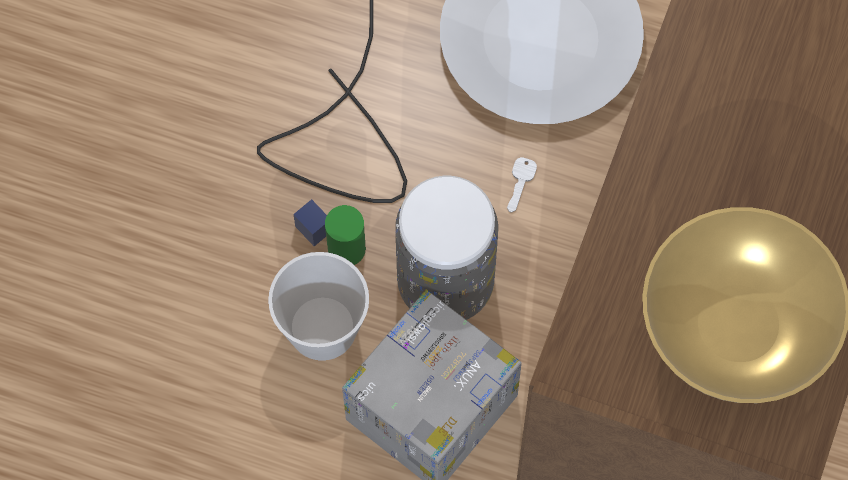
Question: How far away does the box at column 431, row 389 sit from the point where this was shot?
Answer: The depth is 6.4 ft.

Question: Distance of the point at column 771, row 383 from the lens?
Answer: The depth is 5.7 ft.

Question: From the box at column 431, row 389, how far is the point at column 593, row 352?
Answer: Approximately 0.7 ft.

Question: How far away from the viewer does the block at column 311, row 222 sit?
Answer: The block at column 311, row 222 sits about 6.8 ft away.

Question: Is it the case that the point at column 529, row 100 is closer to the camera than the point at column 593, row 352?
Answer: No

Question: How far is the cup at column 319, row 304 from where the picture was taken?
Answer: 6.8 ft or so.

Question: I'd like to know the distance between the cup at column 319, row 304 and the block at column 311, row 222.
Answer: Estimated: 0.2 ft.

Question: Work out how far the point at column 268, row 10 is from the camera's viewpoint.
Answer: Somewhere near 7.2 ft.

